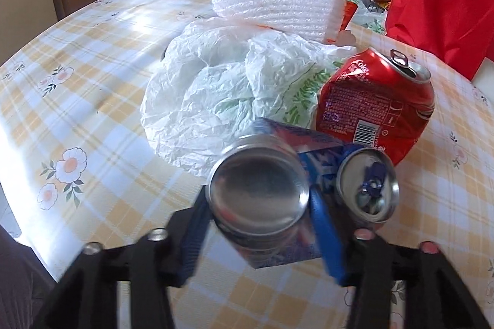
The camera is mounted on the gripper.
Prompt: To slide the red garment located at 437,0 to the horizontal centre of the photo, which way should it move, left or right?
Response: Left

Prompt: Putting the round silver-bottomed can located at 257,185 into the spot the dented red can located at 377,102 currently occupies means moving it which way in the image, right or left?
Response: Right

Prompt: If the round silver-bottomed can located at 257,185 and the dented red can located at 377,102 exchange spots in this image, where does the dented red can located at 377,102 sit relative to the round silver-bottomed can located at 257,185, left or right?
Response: Left

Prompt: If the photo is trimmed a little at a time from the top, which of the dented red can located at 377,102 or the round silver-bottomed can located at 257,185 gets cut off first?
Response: The dented red can

